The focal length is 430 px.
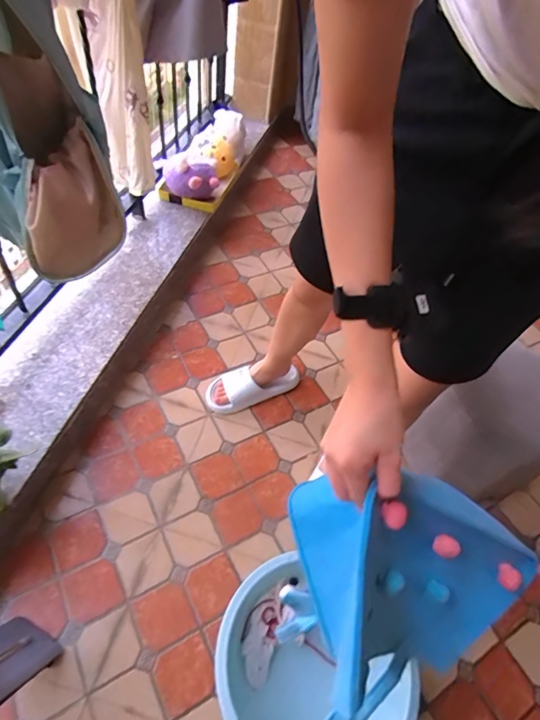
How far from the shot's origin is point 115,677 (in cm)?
75.6

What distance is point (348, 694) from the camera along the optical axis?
0.34 m

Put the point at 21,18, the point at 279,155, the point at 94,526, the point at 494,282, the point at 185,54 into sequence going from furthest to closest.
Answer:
the point at 279,155
the point at 185,54
the point at 94,526
the point at 21,18
the point at 494,282

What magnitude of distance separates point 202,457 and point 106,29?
1.01 meters

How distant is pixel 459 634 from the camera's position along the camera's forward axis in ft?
1.58

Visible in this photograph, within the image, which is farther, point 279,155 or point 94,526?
point 279,155

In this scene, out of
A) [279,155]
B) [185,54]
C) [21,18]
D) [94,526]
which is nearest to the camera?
[21,18]

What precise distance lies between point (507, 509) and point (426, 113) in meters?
0.94

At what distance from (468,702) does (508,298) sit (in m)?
0.73

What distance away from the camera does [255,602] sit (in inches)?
31.27

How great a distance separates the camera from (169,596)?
0.84 m

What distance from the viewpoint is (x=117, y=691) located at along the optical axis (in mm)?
744

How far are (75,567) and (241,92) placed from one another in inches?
75.38

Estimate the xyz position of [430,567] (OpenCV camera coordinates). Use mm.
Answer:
(175, 227, 473)

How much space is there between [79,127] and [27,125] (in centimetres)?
8.5

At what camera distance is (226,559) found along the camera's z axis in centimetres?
89.4

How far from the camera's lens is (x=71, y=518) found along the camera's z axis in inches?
35.75

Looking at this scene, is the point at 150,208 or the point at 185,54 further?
the point at 150,208

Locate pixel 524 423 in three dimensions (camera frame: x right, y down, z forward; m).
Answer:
(0.496, 0.123, 0.844)

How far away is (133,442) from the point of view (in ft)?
3.39

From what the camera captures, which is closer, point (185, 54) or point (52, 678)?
point (52, 678)

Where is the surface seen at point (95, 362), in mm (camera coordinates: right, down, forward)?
(-428, 5, 1052)

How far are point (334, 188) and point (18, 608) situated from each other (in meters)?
0.91
